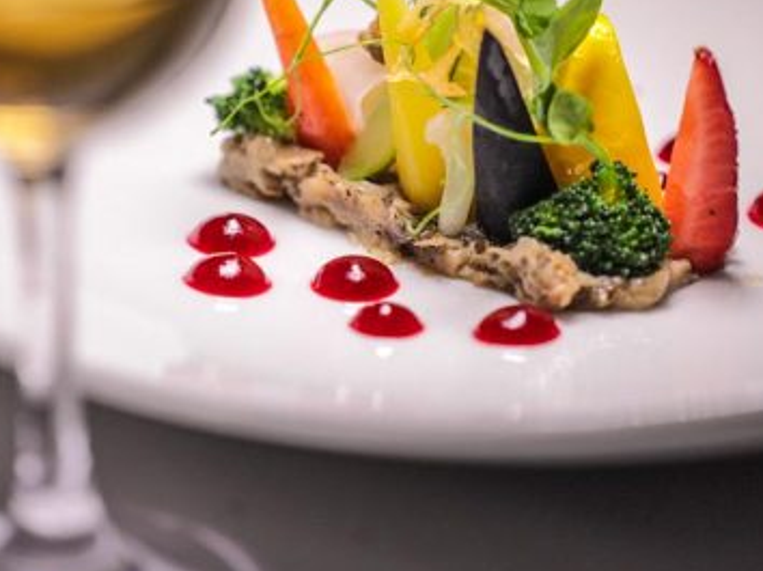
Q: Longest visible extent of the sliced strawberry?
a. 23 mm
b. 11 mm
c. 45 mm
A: c
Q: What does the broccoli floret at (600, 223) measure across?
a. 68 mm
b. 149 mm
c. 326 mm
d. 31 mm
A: d
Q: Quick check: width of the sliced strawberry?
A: 13 mm
